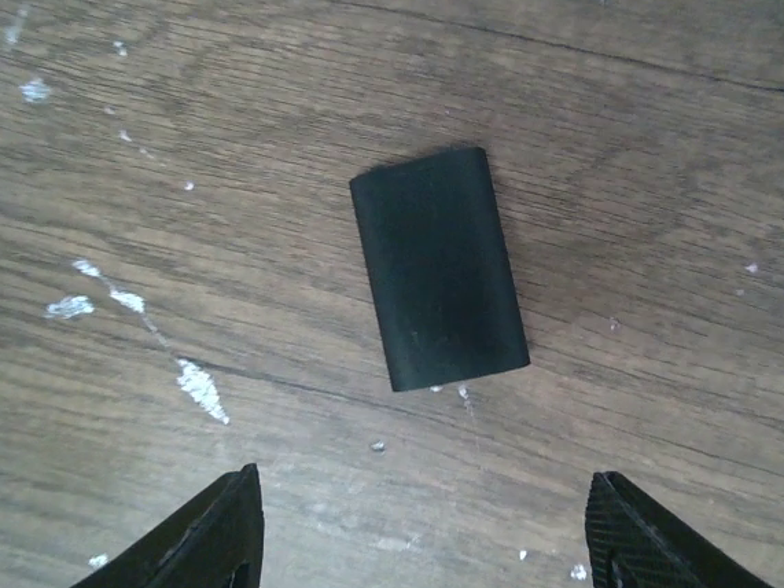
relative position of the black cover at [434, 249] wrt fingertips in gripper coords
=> 0.3 cm left, 2.5 cm up and 6.8 cm forward to reach the black cover at [434, 249].
